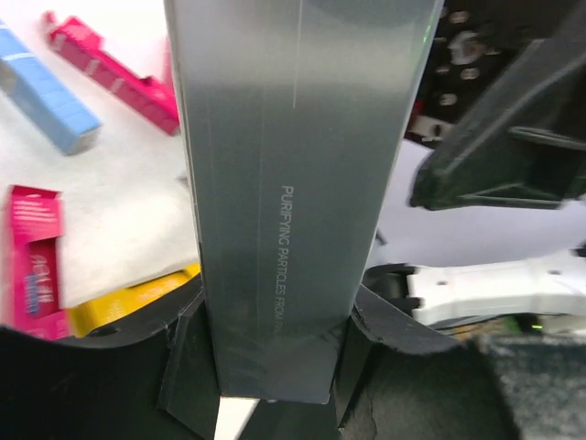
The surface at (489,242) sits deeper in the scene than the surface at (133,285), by 0.348 meters.
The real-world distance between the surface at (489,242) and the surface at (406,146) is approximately 0.253 meters.
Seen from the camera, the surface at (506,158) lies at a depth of 0.116 meters.
